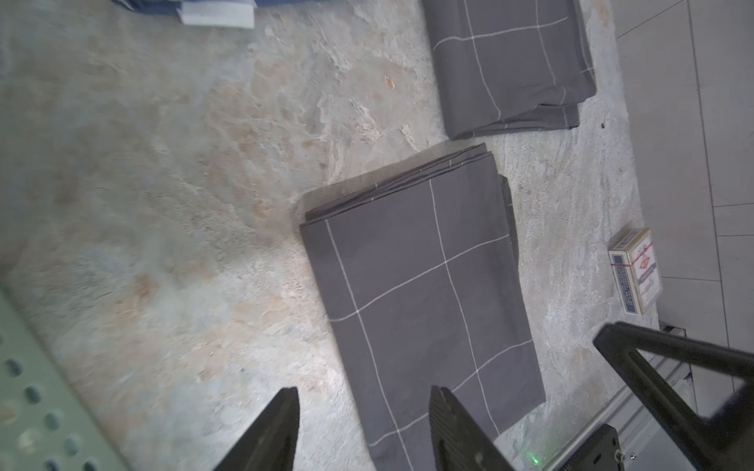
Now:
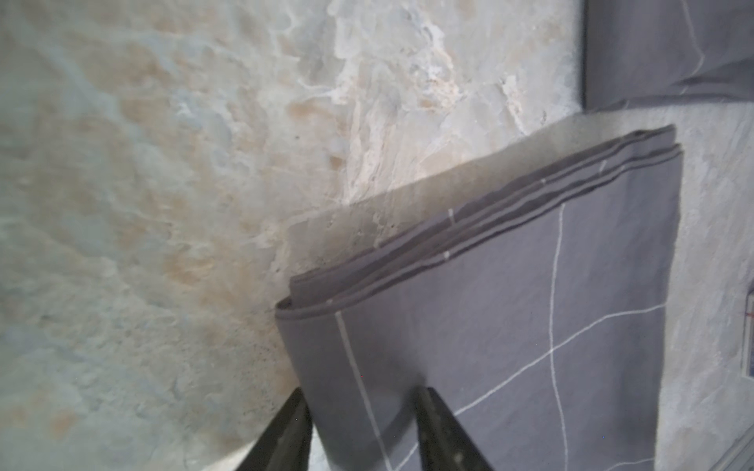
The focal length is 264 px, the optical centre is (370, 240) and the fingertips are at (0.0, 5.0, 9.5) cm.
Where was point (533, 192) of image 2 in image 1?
[415, 174]
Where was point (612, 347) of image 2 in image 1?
[485, 263]
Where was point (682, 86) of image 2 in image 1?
[503, 124]
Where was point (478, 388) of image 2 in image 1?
[403, 277]
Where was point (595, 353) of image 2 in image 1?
[476, 267]
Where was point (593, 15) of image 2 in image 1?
[446, 95]
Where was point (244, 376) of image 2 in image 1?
[284, 264]
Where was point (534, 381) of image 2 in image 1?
[438, 279]
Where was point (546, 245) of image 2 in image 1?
[425, 199]
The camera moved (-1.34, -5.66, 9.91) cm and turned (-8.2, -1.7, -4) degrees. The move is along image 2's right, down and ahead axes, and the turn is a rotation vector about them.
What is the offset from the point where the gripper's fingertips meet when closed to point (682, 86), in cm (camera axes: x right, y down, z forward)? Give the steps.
In image 1: (503, 124)
Lens distortion: small
With the camera's turn undone = (503, 124) rotated by (8.2, 1.7, 4) degrees = (534, 84)
Disparity in x = 534 - 682 = -148 px
Pixels from centre = 534 - 370 = 164 px
Depth = (focal length * move right - pixels from centre * move ahead) / disparity = (264 * (-1.34) - 164 * 9.91) / (-148) = (-353.76 - 1625.24) / (-148) = -1979 / (-148) = 13.4 cm
Right of the camera ≈ 15.9 cm
Down from the camera ≈ -7.4 cm
Offset = (right, down, depth) - fingertips = (15.9, -7.4, 13.4) - (0.0, 5.0, 9.5) = (15.9, -12.4, 3.9) cm
Between the fingers? no
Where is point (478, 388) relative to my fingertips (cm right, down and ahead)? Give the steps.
In image 1: (403, 277)
Lens distortion: small
With the camera's turn undone = (403, 277) rotated by (8.2, 1.7, 4) degrees = (409, 242)
Disparity in y = 242 - 388 = -146 px
Pixels from centre = 242 - 240 = 2 px
Depth = (focal length * move down - pixels from centre * move ahead) / disparity = (264 * (-5.66) - 2 * 9.91) / (-146) = (-1494.24 - 19.82) / (-146) = -1514.06 / (-146) = 10.4 cm
Right of the camera ≈ 4.2 cm
Down from the camera ≈ 5.5 cm
Offset = (right, down, depth) - fingertips = (4.2, 5.5, 10.4) - (0.0, 5.0, 9.5) = (4.2, 0.5, 0.9) cm
Between the fingers? maybe
